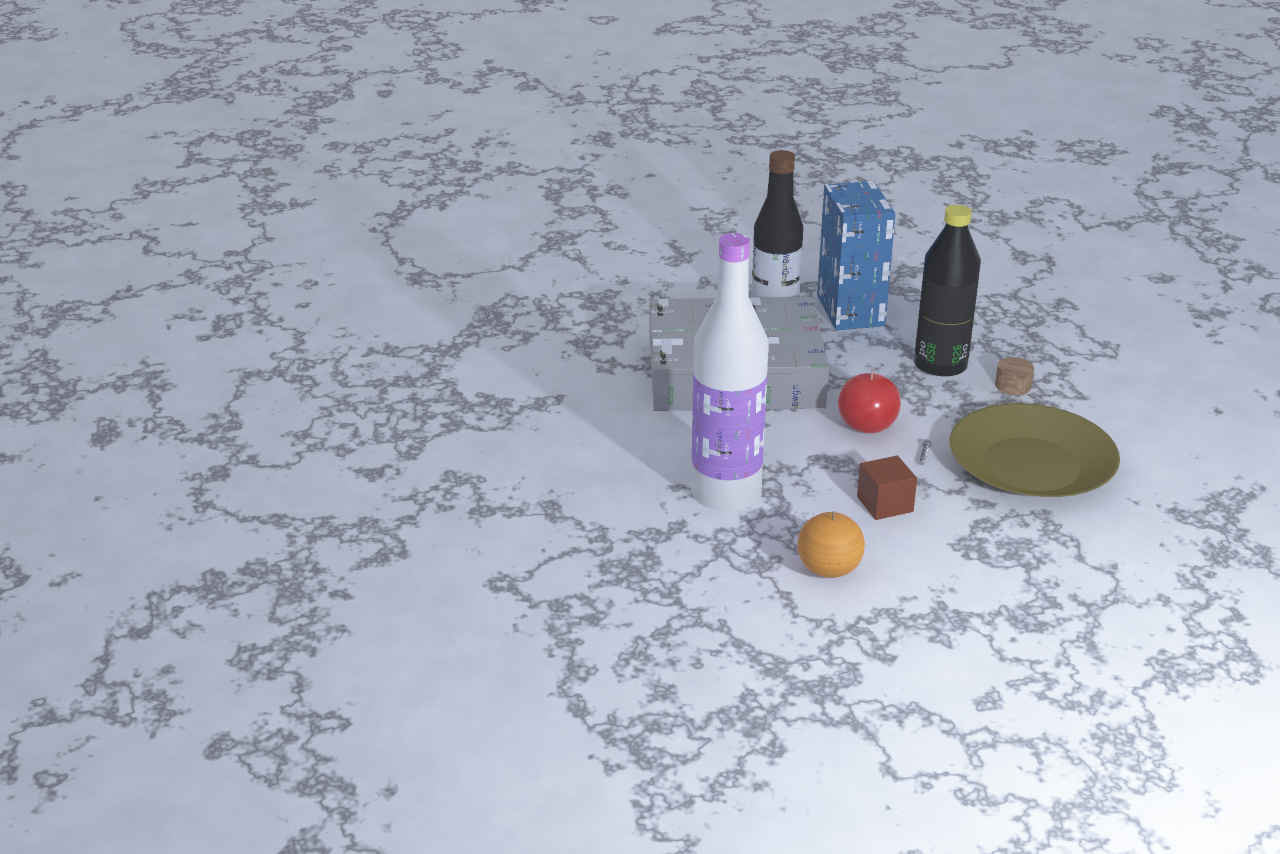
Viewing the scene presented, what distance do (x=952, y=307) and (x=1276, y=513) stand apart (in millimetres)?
424

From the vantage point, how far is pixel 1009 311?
6.814 ft

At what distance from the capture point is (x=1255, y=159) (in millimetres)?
2466

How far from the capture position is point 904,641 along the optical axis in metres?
1.54

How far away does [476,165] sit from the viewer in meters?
2.46

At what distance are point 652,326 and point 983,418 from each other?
0.40 m

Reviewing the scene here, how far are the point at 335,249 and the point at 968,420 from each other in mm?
914

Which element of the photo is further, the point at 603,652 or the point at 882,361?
the point at 882,361

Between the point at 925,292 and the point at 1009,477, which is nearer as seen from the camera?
the point at 1009,477

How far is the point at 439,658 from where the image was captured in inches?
60.09

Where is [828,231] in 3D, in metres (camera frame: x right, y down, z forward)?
(0.235, -0.244, 2.026)

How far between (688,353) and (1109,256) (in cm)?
68.1

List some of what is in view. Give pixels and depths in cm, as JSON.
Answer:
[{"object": "cylinder", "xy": [1014, 376], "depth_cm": 189.6}, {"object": "box", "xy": [855, 255], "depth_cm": 198.1}]

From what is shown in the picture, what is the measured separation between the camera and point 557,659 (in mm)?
1525

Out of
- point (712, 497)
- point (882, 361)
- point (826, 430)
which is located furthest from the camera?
point (882, 361)

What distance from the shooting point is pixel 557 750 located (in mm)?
1425

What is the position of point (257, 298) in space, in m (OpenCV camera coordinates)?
(-0.497, -0.167, 2.111)

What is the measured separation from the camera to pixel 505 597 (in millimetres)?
1601
